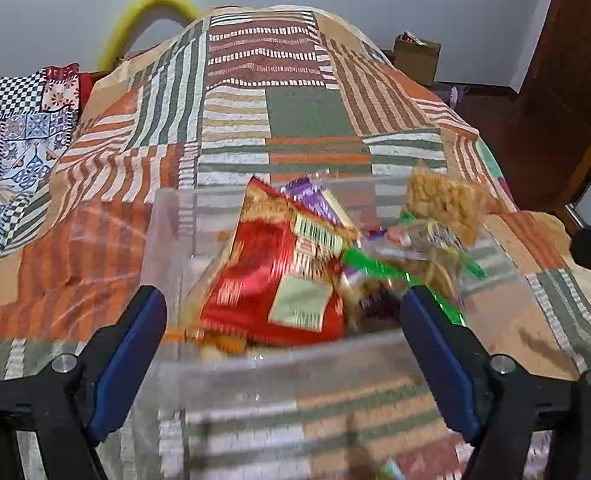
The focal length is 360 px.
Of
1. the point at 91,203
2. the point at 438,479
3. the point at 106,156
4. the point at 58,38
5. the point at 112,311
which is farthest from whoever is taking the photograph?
the point at 58,38

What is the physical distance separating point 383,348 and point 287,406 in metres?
0.08

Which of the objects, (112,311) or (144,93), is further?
(144,93)

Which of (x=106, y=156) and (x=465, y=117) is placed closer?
(x=106, y=156)

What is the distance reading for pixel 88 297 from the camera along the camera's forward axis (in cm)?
26.2

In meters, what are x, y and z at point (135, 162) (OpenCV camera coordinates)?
(-0.179, -0.083, 0.366)

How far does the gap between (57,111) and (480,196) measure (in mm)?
897

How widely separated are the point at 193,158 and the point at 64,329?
0.728ft

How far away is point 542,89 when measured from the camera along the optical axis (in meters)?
1.70

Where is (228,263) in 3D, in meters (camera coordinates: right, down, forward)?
(-0.040, 0.015, 0.216)

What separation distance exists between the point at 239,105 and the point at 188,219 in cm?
21.1

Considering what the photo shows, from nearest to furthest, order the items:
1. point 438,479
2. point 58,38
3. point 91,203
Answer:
point 438,479 < point 91,203 < point 58,38

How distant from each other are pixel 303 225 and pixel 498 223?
0.895 feet

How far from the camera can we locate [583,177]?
3.427ft

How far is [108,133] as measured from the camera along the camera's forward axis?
0.44 metres

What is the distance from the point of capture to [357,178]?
307mm

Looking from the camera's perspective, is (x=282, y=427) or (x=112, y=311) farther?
(x=112, y=311)

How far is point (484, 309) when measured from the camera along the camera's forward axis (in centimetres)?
28.8

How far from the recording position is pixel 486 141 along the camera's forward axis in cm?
163.3

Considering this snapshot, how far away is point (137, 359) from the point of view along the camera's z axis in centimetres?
8.3

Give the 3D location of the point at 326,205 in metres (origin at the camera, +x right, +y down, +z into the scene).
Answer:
(0.024, -0.026, 0.272)

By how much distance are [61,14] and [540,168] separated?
237.2 cm

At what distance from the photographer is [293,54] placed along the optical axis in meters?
0.52
